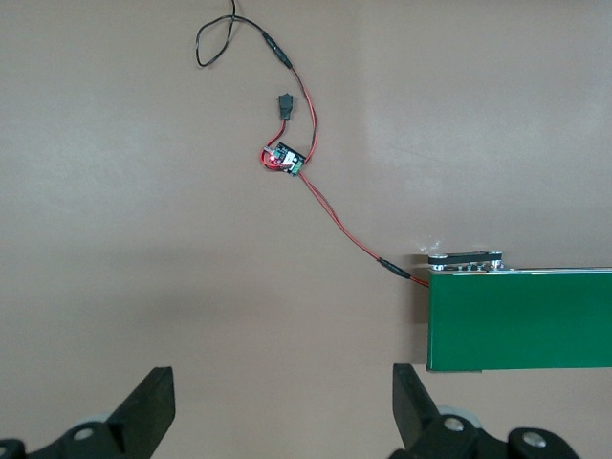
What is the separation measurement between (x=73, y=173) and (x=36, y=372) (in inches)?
13.64

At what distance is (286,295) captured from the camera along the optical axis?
0.617 meters

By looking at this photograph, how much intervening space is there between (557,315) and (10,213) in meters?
0.873

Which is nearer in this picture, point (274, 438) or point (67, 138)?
point (67, 138)

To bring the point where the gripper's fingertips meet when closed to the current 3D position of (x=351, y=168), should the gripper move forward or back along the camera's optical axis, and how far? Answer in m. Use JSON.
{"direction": "forward", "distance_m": 0.429}

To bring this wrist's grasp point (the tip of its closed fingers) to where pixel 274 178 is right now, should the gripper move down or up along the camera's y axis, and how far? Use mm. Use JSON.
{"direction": "up", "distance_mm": 151}

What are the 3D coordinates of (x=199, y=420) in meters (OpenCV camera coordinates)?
(-0.191, 0.325, 0.640)

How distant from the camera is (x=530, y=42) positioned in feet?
1.873

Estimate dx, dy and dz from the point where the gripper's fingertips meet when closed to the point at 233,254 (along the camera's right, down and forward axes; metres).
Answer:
(-0.113, -0.028, 0.444)

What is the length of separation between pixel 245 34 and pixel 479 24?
14.26 inches

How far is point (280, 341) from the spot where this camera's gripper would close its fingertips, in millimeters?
478

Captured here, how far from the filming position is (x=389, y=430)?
64.5cm

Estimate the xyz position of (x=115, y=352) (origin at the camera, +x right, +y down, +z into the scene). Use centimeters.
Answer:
(-33.0, 20.2, 62.5)

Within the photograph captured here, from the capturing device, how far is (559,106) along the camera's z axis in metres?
0.582

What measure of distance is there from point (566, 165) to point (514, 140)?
96mm

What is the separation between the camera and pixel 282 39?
569 mm

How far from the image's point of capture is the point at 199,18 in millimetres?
564

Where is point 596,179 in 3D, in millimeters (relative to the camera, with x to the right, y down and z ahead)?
(466, -88, 596)

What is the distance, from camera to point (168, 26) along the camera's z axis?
565 mm

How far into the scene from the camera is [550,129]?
0.586m

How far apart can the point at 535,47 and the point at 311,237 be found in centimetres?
46.0

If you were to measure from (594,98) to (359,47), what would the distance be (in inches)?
14.99

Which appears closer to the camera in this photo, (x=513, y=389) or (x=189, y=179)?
(x=189, y=179)

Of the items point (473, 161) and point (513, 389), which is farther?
point (513, 389)

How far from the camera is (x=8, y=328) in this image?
618 millimetres
